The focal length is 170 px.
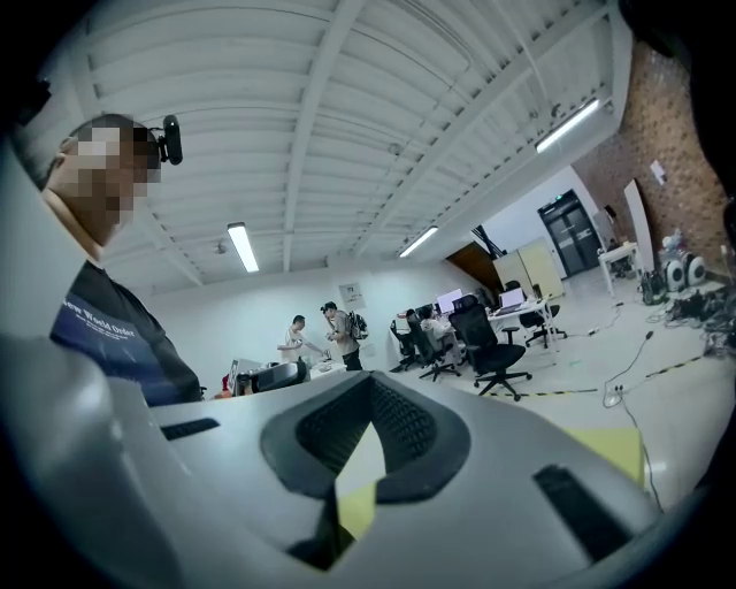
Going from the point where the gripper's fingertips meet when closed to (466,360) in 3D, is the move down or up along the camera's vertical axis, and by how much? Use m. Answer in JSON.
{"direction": "down", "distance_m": 1.118}

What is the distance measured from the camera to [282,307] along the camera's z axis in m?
3.014

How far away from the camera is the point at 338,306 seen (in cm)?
335.5

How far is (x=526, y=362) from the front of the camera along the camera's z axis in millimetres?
1600

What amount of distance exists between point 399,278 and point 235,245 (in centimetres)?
348.1

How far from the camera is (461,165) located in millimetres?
1973

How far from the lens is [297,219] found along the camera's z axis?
219.7cm

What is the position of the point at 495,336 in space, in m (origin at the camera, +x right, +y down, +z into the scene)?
(1.386, 0.512, 1.670)

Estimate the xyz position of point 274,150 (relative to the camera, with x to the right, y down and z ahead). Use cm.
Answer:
(-85.4, -124.3, 117.0)

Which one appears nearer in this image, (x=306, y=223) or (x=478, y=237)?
(x=306, y=223)

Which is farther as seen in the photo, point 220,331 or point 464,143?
point 220,331

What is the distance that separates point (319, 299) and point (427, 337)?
2.121 m

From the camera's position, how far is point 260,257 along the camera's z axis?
268.2cm

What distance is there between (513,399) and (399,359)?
8.232ft

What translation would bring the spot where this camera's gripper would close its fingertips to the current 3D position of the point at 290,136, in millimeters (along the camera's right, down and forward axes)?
(-674, -1360, 997)

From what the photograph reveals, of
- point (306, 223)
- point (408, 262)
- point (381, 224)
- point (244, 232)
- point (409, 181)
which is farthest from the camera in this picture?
point (408, 262)

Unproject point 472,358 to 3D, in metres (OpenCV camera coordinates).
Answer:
(0.962, 0.645, 1.459)

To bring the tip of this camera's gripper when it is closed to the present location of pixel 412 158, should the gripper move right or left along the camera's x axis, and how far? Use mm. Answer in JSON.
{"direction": "right", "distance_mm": 491}

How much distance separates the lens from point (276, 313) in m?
2.943

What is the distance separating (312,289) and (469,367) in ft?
10.150

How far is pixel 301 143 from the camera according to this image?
1057 millimetres

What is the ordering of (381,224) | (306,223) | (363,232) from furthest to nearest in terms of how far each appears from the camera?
(363,232)
(381,224)
(306,223)

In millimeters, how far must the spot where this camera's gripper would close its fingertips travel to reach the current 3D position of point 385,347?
3569

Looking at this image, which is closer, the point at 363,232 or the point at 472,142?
the point at 472,142

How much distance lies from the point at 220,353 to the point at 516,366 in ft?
14.458

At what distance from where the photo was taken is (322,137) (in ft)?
4.001

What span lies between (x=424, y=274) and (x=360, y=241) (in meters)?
2.295
